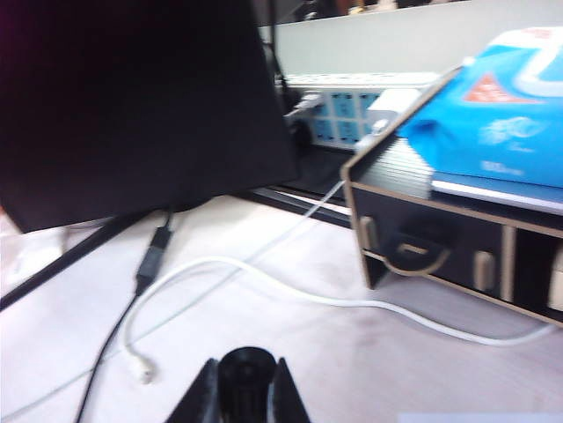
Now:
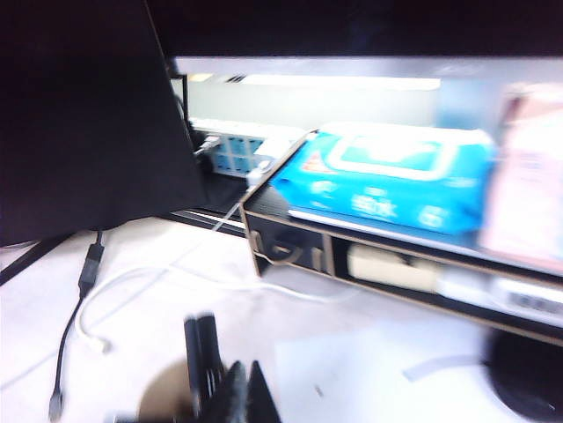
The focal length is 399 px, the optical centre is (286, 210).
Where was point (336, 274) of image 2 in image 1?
[518, 301]
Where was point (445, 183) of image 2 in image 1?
out of view
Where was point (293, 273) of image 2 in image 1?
[429, 289]
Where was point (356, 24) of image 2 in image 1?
out of view
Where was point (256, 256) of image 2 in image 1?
[367, 257]
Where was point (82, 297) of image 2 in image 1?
[136, 295]
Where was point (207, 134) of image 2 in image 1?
[304, 91]
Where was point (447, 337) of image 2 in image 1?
out of view
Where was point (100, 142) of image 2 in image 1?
[158, 89]
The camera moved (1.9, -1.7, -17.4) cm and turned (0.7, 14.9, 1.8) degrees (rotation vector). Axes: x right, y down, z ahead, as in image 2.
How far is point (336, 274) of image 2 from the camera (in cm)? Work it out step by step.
Match in image 1: (518, 301)
Lens distortion: small
With the camera's turn undone = (518, 301) rotated by (-0.7, -14.9, -1.8) degrees = (398, 291)
Disparity in x = 398 - 336 = 62 px
Pixels from centre = 398 - 286 = 112 px
Depth = (focal length * move right - pixels from centre * move ahead) / disparity = (399 * 1.9 - 112 * (-17.4)) / 62 = (758.1 - (-1948.8)) / 62 = 2706.9 / 62 = 43.7 cm
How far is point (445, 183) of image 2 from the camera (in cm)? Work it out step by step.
Match in image 1: out of view, so can't triangulate
Depth: about 34.9 cm
